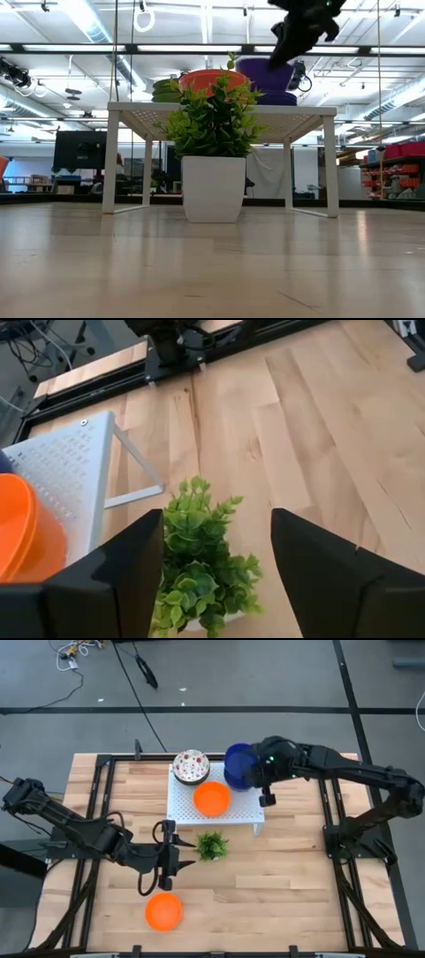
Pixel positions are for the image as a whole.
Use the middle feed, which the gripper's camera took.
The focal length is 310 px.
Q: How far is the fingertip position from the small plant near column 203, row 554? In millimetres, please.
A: 125 mm
